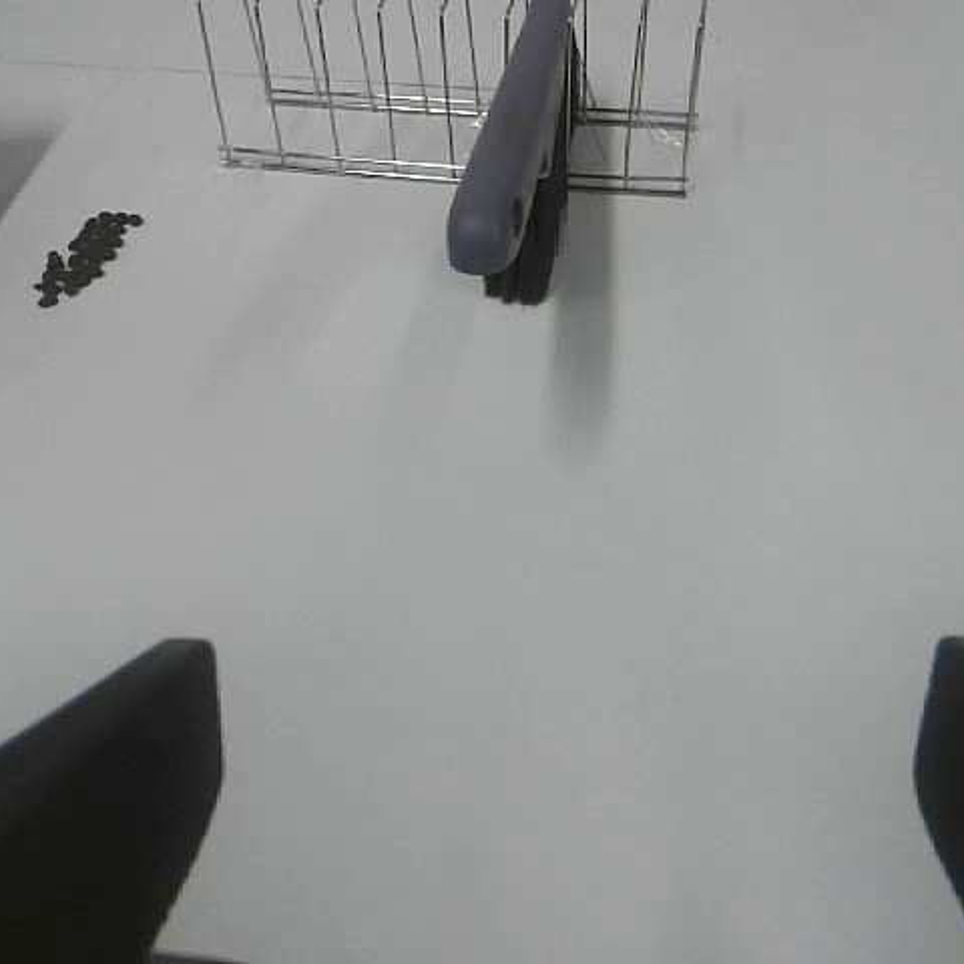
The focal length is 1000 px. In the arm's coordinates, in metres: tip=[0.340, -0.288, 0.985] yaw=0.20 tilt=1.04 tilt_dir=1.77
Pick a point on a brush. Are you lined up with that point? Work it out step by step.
Brush: pixel (513, 169)
Going straight down, the gripper lands: below the image
Gap right in the image: about -0.019 m
Gap up in the image: about 0.304 m
Image right, in the arm's axes = (cos(yaw), sin(yaw)) = (cos(0.20), sin(0.20)) = (0.980, 0.199)
Image up, in the arm's axes = (-sin(yaw), cos(yaw)) = (-0.199, 0.980)
Move = gap right * image right + gap up * image up = -0.019 * (0.980, 0.199) + 0.304 * (-0.199, 0.980) = (-0.079, 0.294) m
Target = tip + move = (0.340, -0.288) + (-0.079, 0.294) = (0.261, 0.006) m
Distance to move = sqrt((-0.079)^2 + 0.294^2) = 0.304 m
Lined up (within 0.02 m)? 0.304 >= 0.02, so no
